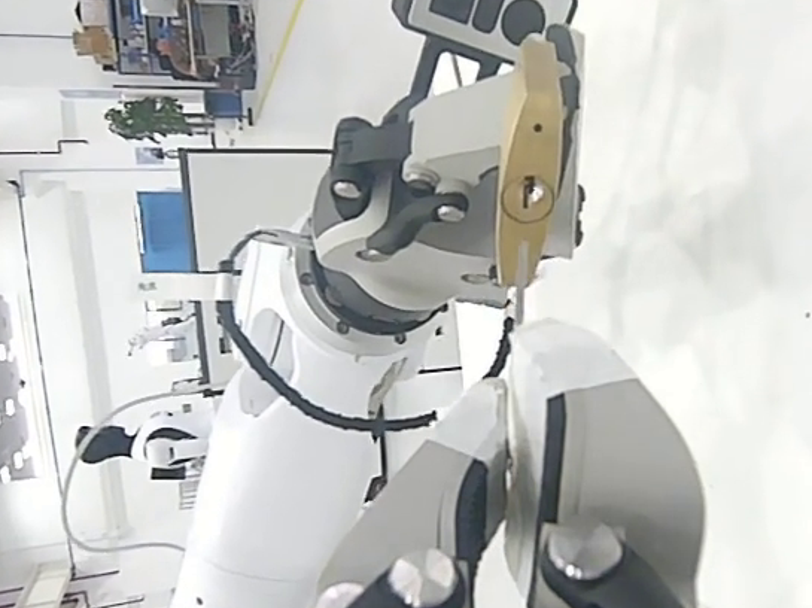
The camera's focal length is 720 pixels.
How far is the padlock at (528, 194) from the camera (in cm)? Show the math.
True span: about 5.7 cm
Endpoints: (521, 289), (541, 36)
Apparent span = sqrt((541 - 521)^2 + (289 - 36)^2) = 254 px
Distance from the camera = focal length * true span / apparent span = 720 * 5.7 / 254 = 16.2 cm
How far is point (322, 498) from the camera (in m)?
0.35
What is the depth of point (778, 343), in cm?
28.8
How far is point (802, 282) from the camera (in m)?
0.27
